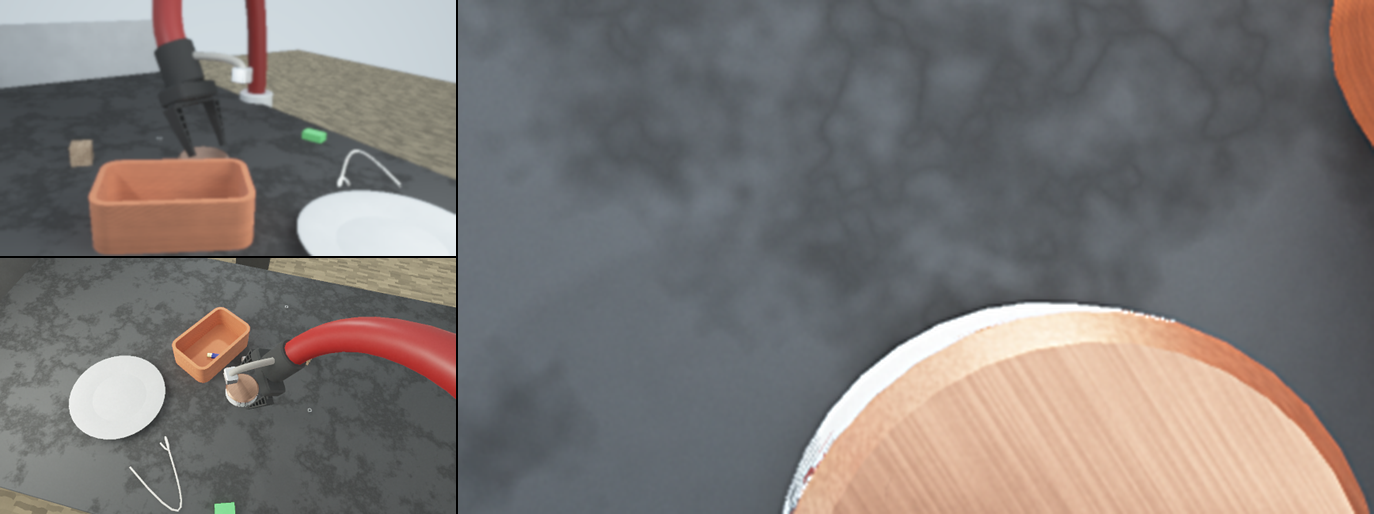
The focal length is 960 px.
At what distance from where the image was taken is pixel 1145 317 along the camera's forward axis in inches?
5.08

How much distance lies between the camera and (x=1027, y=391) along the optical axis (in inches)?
4.86

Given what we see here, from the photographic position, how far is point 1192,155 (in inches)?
6.41

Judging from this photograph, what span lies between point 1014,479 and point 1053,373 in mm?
15

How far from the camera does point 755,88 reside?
0.15 m

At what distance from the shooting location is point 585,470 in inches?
5.95

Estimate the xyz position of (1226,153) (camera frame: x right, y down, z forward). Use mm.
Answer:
(53, -18, 164)

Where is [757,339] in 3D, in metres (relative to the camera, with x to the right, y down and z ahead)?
(-0.025, 0.013, 0.154)

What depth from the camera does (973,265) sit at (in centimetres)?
15.8

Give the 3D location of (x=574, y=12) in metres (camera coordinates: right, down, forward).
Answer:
(-0.054, -0.039, 0.153)

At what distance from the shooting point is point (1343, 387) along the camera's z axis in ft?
0.54

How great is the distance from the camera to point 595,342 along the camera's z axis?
152 mm

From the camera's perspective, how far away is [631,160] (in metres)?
0.15
